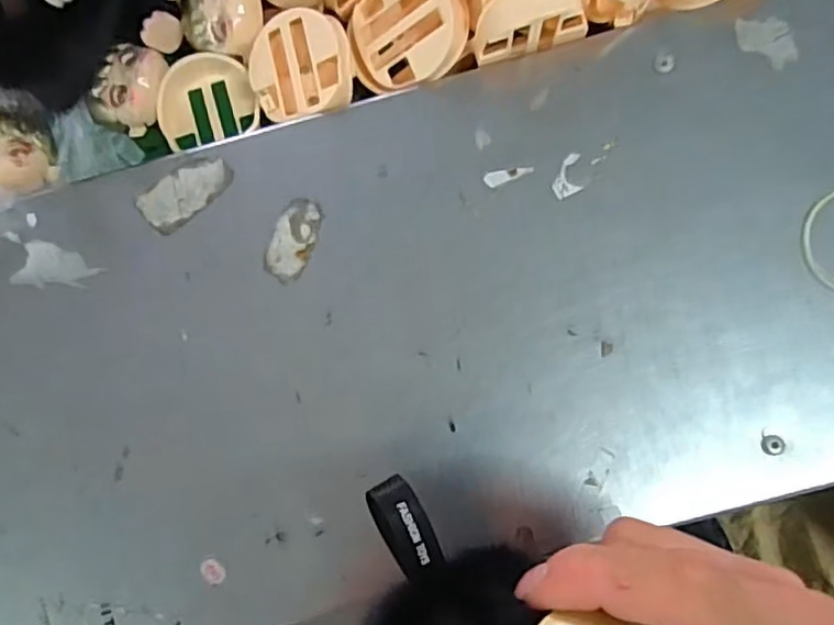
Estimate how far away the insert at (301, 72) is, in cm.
34.1
